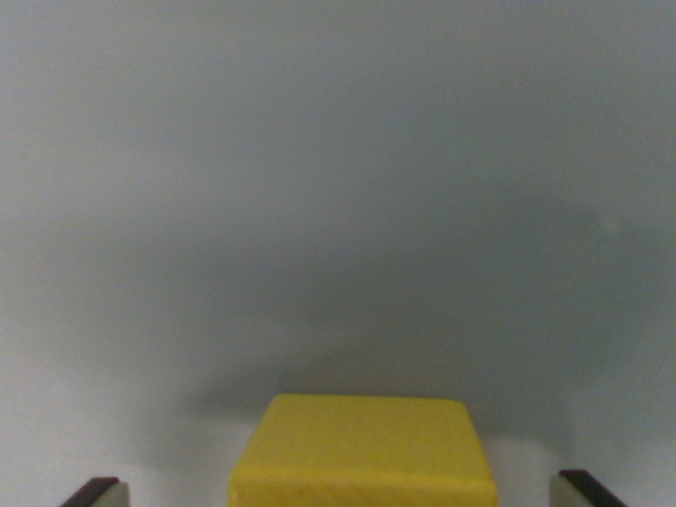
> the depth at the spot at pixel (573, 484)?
119 mm from the camera.
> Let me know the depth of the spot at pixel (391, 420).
About 128 mm.
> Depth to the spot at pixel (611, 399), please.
It's roughly 143 mm from the lens.
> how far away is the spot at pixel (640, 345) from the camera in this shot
Close to 142 mm.
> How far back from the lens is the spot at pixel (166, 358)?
149 mm.
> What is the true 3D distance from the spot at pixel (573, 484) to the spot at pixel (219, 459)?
Looks like 78 mm.
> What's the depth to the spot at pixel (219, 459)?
Depth: 151 mm.
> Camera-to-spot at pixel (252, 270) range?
Looks like 146 mm.
